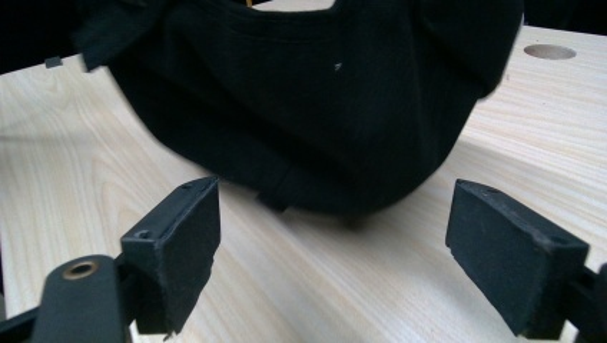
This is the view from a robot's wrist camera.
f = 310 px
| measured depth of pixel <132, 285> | 62 mm |
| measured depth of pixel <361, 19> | 112 mm |
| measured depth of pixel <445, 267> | 163 mm |
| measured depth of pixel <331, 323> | 146 mm |
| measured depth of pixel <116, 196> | 228 mm |
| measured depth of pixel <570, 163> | 214 mm |
